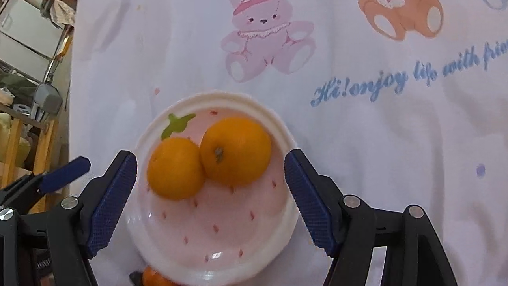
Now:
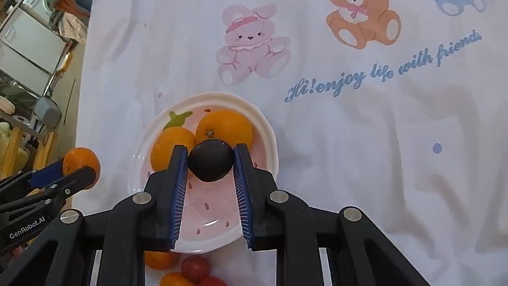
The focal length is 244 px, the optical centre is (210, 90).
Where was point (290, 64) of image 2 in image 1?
[315, 57]
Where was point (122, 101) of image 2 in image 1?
[115, 98]
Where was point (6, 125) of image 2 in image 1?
[7, 115]
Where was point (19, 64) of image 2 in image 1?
[17, 51]
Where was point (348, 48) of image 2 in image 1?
[385, 39]
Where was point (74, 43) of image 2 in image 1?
[71, 27]
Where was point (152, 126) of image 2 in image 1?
[148, 131]
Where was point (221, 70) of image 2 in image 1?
[229, 61]
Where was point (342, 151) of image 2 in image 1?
[379, 173]
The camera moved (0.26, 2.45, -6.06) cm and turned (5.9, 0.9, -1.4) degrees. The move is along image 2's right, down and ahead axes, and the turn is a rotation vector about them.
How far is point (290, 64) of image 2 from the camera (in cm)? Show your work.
In image 1: (315, 57)
Lens distortion: too large to triangulate
Depth by eye ≈ 28.6 cm
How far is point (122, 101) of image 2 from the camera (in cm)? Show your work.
In image 1: (115, 98)
Lens distortion: too large to triangulate
Depth by eye ≈ 40.2 cm
